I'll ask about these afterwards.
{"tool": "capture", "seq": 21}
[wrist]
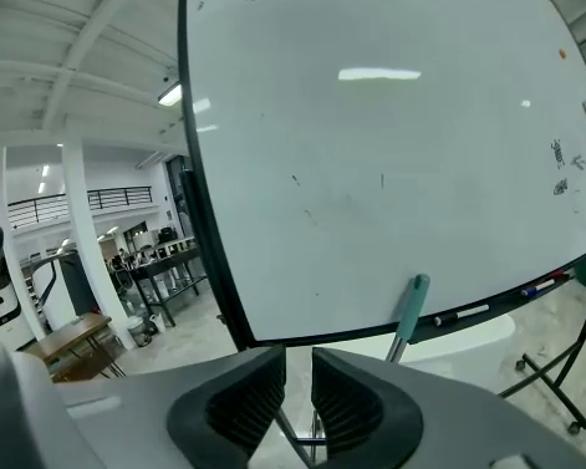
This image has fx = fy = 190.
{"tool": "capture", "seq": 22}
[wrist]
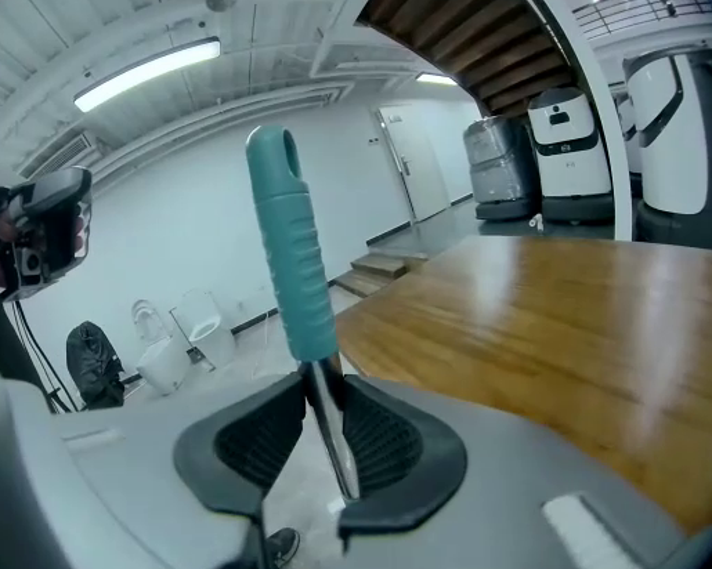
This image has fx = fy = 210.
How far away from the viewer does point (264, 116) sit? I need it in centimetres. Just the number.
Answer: 209.5
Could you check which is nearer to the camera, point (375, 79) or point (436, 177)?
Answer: point (375, 79)
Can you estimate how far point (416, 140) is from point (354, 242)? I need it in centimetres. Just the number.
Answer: 215.0
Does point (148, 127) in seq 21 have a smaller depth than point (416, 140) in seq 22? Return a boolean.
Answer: True
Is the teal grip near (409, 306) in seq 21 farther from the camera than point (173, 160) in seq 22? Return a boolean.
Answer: False
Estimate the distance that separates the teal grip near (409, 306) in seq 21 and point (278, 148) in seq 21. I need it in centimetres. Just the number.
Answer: 29.2
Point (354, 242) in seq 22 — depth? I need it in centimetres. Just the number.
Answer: 299.4
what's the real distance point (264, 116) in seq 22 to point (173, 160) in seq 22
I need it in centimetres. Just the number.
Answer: 132.2
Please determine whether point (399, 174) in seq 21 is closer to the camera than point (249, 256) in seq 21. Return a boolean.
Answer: True
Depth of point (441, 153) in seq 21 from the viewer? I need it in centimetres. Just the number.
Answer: 21.6
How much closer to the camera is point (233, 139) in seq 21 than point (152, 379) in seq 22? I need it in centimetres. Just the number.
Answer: 118.2
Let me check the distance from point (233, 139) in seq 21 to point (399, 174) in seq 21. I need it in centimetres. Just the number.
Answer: 23.7
